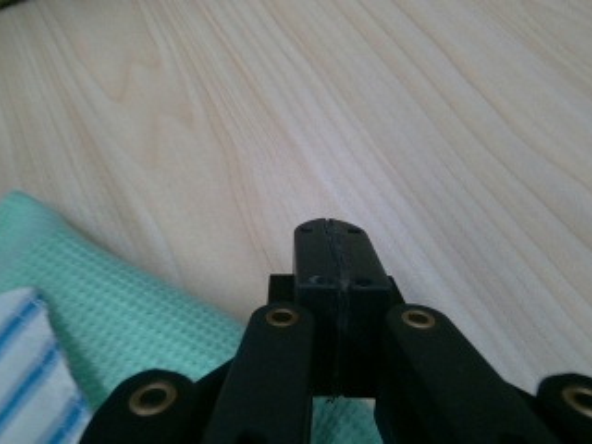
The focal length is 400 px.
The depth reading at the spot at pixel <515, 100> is 0.162 meters.
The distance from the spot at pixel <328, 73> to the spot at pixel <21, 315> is 0.143 meters.
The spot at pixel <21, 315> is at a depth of 0.110 meters.
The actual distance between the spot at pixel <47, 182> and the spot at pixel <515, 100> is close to 0.190 meters.
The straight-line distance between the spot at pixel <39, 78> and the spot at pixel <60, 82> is 0.011 meters.
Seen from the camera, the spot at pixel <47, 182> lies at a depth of 0.157 meters.
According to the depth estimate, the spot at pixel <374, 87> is 0.168 meters from the camera.
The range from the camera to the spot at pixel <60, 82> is 0.181 meters.
